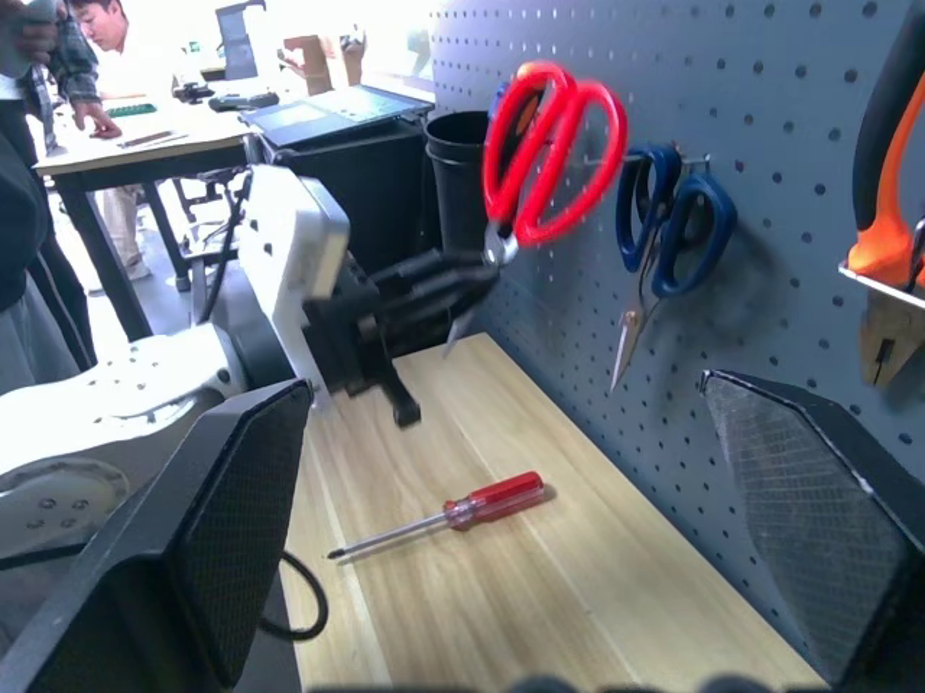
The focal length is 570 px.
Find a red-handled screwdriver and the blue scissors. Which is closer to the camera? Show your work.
Red-handled screwdriver: at (496, 501), depth ≈ 45.6 cm
Blue scissors: at (688, 217), depth ≈ 32.6 cm
Depths: 32.6 < 45.6
Answer: blue scissors
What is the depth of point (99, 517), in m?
0.229
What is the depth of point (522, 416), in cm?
56.1
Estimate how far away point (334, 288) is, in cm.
22.7
